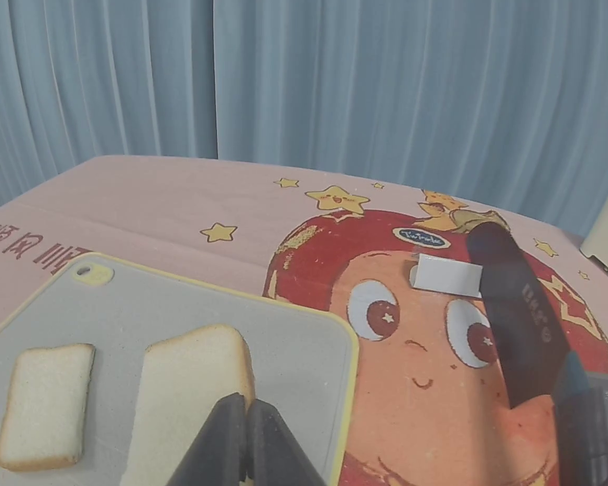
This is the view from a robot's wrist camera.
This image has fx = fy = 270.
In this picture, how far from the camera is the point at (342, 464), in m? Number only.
0.110
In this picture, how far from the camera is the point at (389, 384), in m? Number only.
0.151
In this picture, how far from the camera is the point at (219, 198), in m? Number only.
0.325
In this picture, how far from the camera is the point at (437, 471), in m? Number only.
0.109
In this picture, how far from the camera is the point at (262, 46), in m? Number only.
0.758
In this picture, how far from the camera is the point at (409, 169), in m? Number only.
0.880
